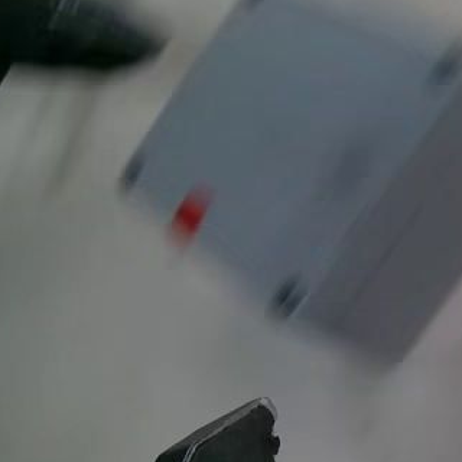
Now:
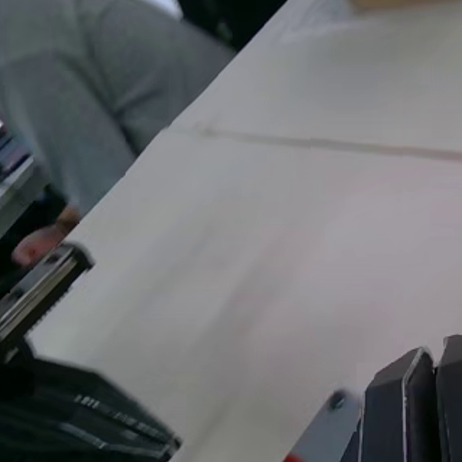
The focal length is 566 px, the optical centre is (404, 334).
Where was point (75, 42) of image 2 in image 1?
out of view
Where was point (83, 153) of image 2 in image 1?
out of view
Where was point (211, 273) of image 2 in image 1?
out of view
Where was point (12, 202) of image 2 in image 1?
out of view
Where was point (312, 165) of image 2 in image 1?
out of view
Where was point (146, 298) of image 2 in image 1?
out of view
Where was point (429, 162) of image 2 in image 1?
out of view
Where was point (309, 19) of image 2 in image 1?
out of view
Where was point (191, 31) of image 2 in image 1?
out of view
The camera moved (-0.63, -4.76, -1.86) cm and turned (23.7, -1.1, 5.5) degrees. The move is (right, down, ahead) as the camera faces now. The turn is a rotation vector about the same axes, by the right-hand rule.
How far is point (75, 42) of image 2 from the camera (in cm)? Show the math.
In image 1: out of view, so can't triangulate
Depth by eye ≈ 80.6 cm
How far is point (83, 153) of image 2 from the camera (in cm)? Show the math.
In image 1: out of view, so can't triangulate
Depth by eye ≈ 86.3 cm
